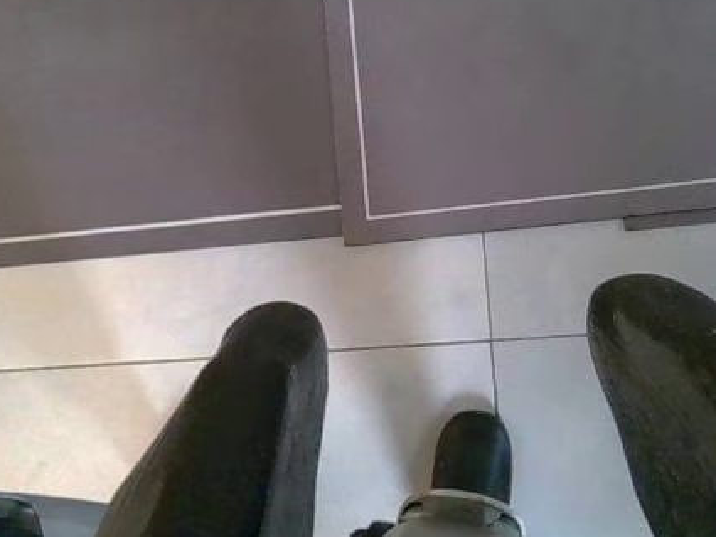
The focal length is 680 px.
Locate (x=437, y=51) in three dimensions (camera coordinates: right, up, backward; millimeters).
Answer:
(76, 207, -645)

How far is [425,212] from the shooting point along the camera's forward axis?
0.642m

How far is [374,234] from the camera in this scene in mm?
652

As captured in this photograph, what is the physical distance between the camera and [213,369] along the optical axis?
8.7 cm

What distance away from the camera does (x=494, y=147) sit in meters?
0.630

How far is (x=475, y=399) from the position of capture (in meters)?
0.628

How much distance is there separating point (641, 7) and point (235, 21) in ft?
1.282

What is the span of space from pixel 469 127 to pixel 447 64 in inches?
2.51

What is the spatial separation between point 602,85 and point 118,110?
484 mm

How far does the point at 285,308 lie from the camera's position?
10.4cm

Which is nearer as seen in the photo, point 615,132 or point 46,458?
point 615,132

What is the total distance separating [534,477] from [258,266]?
0.332 m

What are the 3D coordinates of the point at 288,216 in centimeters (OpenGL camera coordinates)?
(-6.7, 5.1, -66.9)

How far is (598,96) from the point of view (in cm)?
61.3

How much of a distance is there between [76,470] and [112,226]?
25.4cm

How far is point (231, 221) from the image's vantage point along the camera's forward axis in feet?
2.236

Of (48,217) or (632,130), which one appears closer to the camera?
(632,130)

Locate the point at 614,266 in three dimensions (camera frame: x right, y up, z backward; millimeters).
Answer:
(235, 2, -610)

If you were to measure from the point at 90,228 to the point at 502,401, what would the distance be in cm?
45.6

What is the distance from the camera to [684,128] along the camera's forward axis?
596mm
